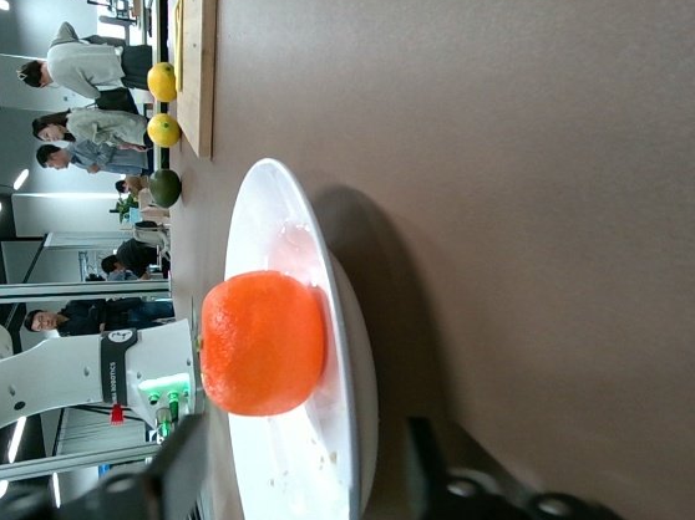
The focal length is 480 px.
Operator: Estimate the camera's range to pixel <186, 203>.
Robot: 93.5 cm.
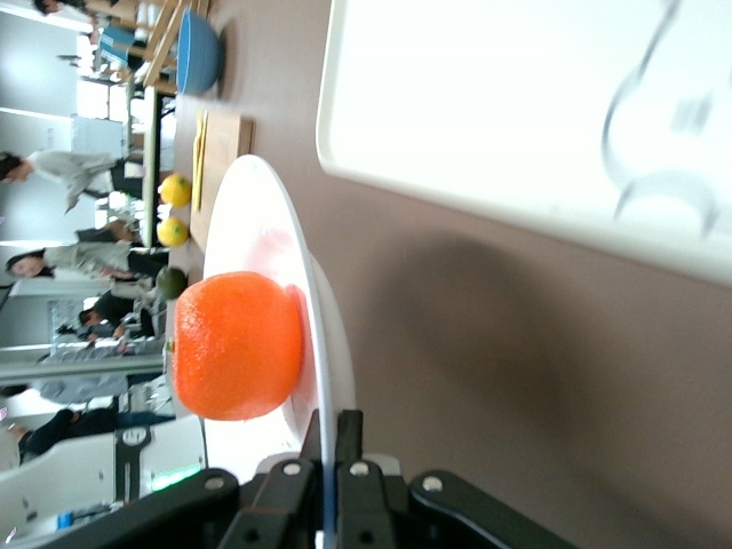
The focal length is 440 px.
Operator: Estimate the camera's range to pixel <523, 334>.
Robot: 20.0 cm.
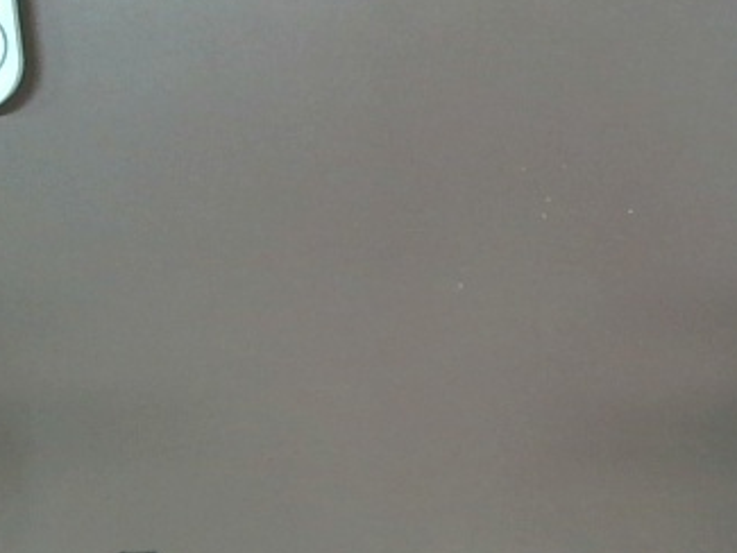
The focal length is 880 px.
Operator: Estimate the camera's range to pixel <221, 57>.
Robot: 55.3 cm.
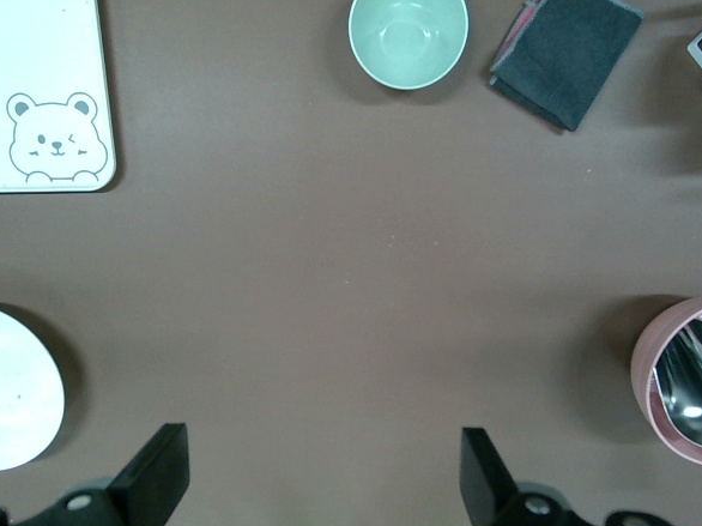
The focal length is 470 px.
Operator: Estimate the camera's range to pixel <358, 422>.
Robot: 60.0 cm.
